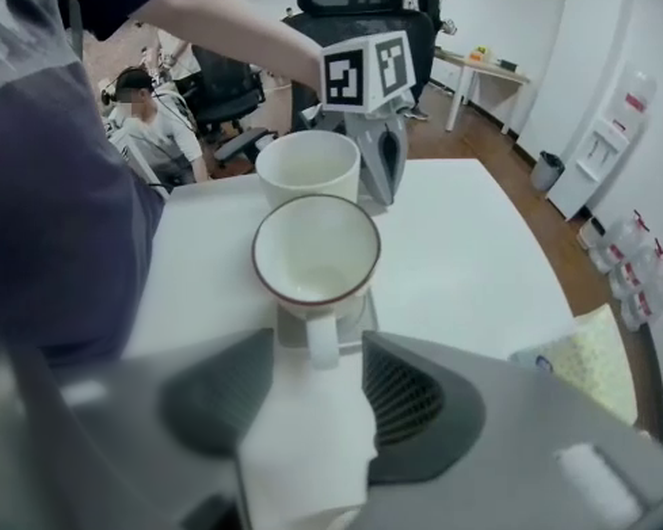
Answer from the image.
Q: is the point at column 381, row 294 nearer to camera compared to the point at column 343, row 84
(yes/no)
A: No.
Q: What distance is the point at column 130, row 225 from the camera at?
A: 8.0 inches.
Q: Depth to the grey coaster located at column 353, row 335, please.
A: 7.4 inches.
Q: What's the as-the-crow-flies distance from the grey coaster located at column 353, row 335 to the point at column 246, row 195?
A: 10.1 inches.
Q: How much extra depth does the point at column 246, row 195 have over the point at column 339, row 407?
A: 5.0 inches.
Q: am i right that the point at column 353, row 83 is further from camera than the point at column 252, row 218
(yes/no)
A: No.
